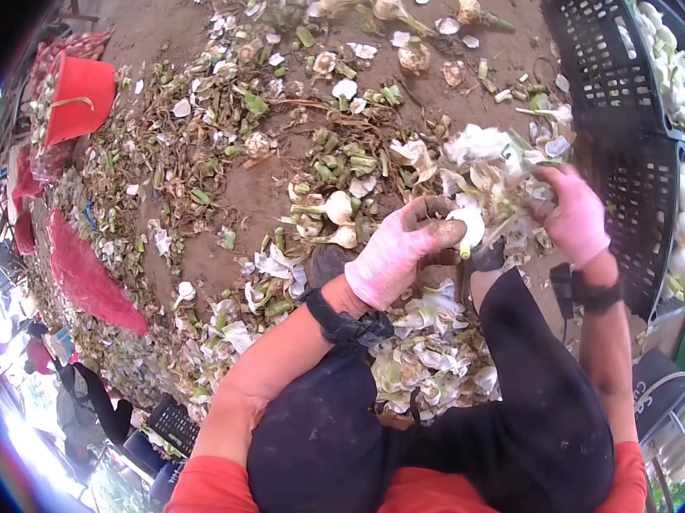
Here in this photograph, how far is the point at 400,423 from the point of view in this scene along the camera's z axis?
1.243 feet

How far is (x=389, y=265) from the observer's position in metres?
0.230

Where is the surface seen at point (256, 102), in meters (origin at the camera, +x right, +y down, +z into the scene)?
(-0.157, -0.267, 0.387)

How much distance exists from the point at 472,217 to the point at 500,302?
0.485 feet

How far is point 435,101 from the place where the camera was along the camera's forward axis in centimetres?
34.9

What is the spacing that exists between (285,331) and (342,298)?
68 millimetres

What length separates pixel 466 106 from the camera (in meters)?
0.343

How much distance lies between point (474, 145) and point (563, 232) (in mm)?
141

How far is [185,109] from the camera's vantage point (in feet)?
1.282

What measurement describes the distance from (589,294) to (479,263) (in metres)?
0.189

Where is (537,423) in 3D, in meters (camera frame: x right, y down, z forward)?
(0.169, 0.153, 0.151)

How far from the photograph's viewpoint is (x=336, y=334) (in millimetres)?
258

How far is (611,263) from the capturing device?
0.174 metres

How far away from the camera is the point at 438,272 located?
46.3 cm

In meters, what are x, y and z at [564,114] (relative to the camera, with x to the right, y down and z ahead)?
(0.370, -0.246, 0.276)

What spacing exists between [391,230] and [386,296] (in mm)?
64

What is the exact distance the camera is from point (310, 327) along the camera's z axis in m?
0.253

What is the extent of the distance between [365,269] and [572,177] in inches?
10.18
